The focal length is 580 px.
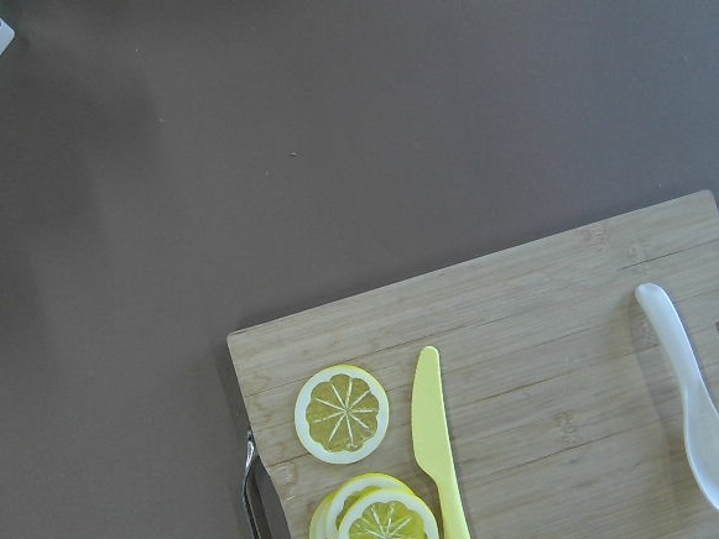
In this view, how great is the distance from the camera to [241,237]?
375 millimetres

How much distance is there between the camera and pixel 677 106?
1.311ft

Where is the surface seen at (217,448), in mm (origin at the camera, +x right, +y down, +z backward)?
(-89, 112, -359)

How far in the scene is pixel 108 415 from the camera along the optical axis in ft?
1.18

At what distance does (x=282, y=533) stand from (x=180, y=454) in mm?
80

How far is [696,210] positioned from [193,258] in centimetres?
32.8

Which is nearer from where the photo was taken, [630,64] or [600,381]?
[600,381]

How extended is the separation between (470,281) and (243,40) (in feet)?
0.73

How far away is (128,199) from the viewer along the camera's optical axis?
14.76 inches

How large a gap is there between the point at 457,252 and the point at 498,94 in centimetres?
11.4

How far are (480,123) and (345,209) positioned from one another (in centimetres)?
11.0

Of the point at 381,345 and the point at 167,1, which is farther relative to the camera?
the point at 167,1

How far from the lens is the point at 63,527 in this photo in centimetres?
34.9

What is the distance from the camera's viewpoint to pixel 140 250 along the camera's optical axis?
37.2 cm

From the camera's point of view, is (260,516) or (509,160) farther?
(509,160)

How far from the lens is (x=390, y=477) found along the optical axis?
0.34 meters

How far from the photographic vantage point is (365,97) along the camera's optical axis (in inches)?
15.38

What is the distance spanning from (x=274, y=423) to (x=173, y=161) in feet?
0.60

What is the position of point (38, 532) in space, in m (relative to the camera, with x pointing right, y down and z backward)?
(-0.196, 0.161, -0.348)

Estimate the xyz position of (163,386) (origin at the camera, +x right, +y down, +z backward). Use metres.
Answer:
(-0.123, 0.074, -0.362)

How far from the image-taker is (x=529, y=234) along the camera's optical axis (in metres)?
0.38
